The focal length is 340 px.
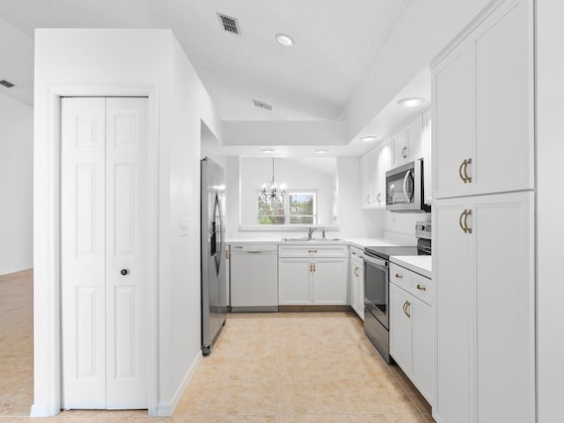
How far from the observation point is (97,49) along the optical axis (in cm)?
213

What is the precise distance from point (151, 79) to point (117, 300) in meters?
1.38

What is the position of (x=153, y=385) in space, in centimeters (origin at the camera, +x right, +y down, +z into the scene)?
(-78, 106, 211)

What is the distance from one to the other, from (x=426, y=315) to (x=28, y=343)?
3.55 meters

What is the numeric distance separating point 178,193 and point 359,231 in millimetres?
3253

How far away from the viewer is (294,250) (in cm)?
444

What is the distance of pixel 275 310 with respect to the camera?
445 centimetres

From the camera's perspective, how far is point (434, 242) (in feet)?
6.33

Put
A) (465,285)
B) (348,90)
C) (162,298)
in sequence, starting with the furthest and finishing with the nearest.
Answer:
1. (348,90)
2. (162,298)
3. (465,285)

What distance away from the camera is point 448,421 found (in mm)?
1773

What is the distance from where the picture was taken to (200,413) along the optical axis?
216 cm

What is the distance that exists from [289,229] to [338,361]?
2.52 m

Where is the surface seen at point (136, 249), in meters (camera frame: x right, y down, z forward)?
(-0.91, 0.24, 2.17)

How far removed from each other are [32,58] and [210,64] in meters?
3.06

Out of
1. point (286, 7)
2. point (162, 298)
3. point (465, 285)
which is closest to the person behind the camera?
point (465, 285)

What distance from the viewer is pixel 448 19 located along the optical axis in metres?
1.74

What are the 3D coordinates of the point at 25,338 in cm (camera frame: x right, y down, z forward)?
(-252, 124, 342)

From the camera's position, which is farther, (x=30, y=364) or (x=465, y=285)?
(x=30, y=364)

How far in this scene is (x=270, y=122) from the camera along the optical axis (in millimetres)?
4406

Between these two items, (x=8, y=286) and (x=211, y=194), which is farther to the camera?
(x=8, y=286)

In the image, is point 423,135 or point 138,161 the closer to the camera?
point 138,161

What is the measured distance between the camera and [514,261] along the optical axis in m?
1.26

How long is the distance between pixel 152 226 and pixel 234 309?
261cm
